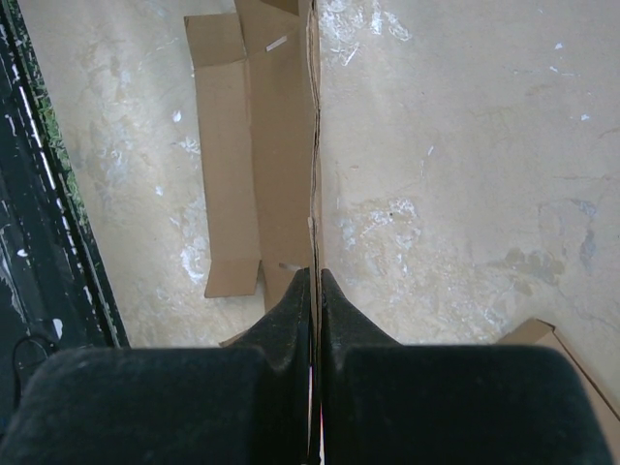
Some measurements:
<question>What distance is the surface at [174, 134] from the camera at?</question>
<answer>35.1 centimeters.</answer>
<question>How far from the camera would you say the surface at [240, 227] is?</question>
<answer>34.6 centimeters.</answer>
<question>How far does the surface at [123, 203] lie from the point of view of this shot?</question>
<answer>35.2 centimeters.</answer>
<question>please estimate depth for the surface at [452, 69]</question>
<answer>35.4 centimeters.</answer>
